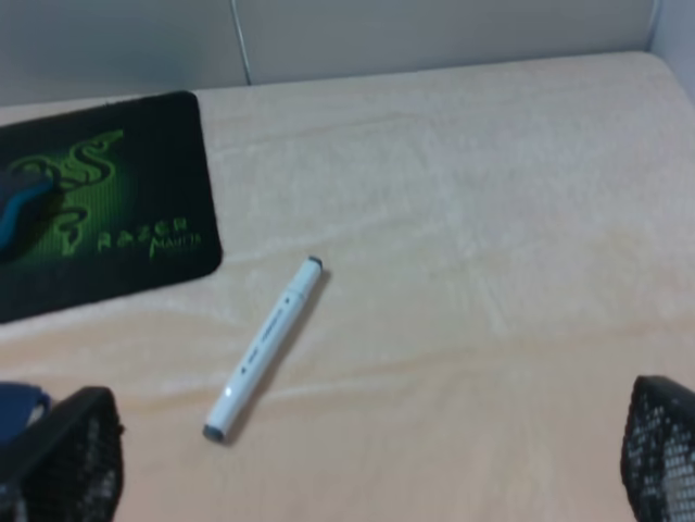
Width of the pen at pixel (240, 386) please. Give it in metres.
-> 0.017 metres
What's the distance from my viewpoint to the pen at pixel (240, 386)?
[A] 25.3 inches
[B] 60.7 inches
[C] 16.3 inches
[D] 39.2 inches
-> C
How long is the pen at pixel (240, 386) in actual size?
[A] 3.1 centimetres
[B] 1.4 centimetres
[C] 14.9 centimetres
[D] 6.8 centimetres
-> C
